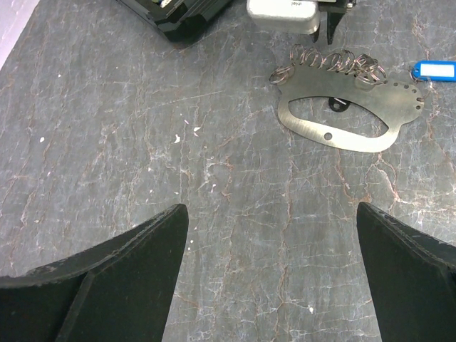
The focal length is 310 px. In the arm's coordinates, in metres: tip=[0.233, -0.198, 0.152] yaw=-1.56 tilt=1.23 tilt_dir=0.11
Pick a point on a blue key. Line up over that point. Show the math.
Blue key: pixel (430, 70)
Where the gripper would land: (316, 242)
Offset right in the picture ≈ 0.122 m
Offset up in the picture ≈ 0.159 m
Picture right, in the arm's axes = (cos(yaw), sin(yaw)) = (cos(-1.56), sin(-1.56)) = (0.011, -1.000)
Picture up, in the arm's axes = (-sin(yaw), cos(yaw)) = (1.000, 0.011)
Move = offset right × picture right + offset up × picture up = 0.122 × (0.011, -1.000) + 0.159 × (1.000, 0.011) = (0.160, -0.120) m
Goal = tip + move = (0.233, -0.198) + (0.160, -0.120) = (0.393, -0.318) m
Length of the move = √(0.160² + (-0.120)²) = 0.200 m
Lined up before moving (within 0.02 m)? 0.200 ≥ 0.02, so no
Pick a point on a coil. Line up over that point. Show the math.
Coil: pixel (342, 62)
Where the gripper would land: (316, 242)
Offset right in the picture ≈ 0.039 m
Offset up in the picture ≈ 0.187 m
Picture right, in the arm's axes = (cos(yaw), sin(yaw)) = (cos(-1.56), sin(-1.56)) = (0.011, -1.000)
Picture up, in the arm's axes = (-sin(yaw), cos(yaw)) = (1.000, 0.011)
Move = offset right × picture right + offset up × picture up = 0.039 × (0.011, -1.000) + 0.187 × (1.000, 0.011) = (0.187, -0.037) m
Goal = tip + move = (0.233, -0.198) + (0.187, -0.037) = (0.420, -0.235) m
Length of the move = √(0.187² + (-0.037)²) = 0.191 m
Lined up before moving (within 0.02 m)? 0.191 ≥ 0.02, so no
